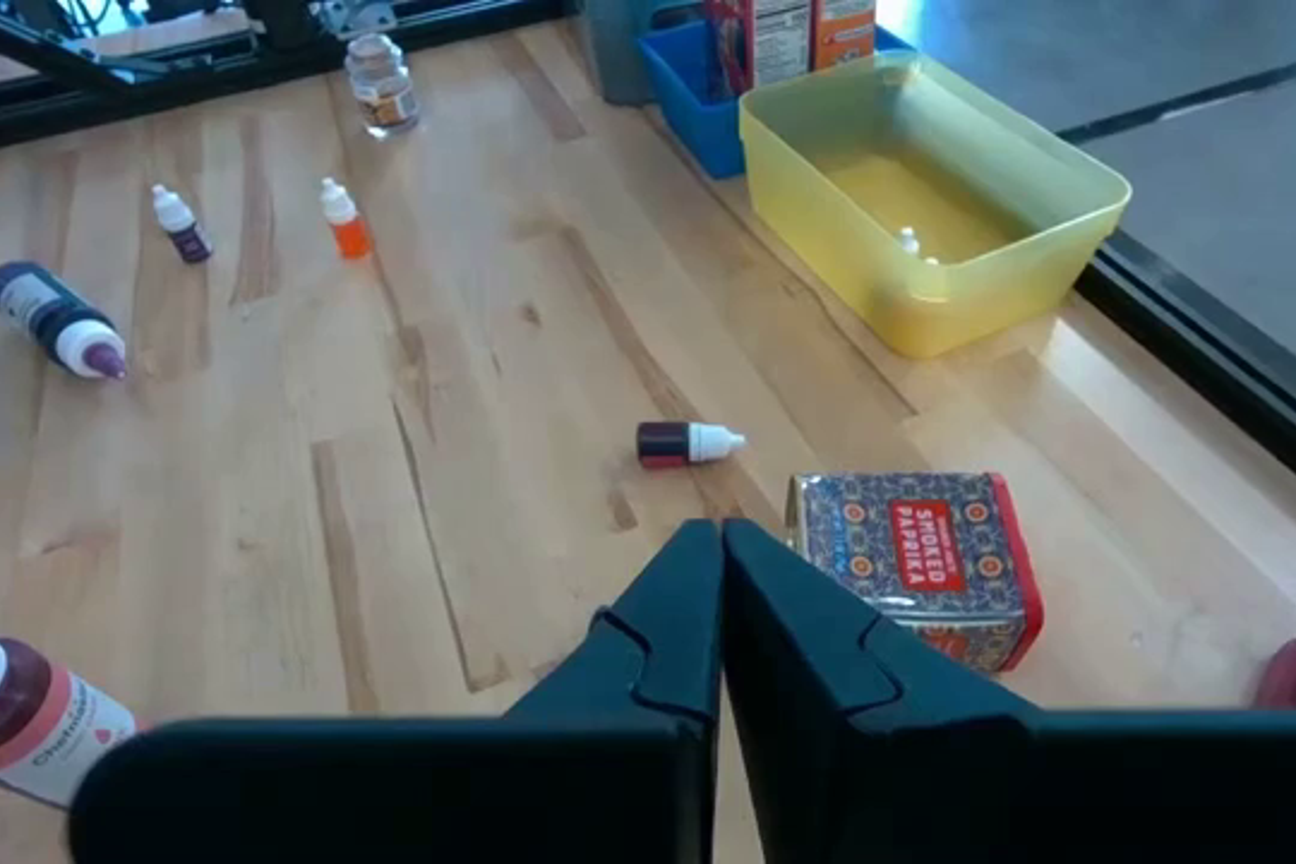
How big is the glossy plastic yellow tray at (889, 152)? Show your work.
Physical span ≈ 20.7 cm
Opposite edges: (742, 99), (1061, 295)
Apparent span = sqrt((1061 - 742)^2 + (295 - 99)^2) = 374 px
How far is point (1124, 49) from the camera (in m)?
2.188
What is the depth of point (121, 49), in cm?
62.2
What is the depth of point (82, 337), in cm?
40.3
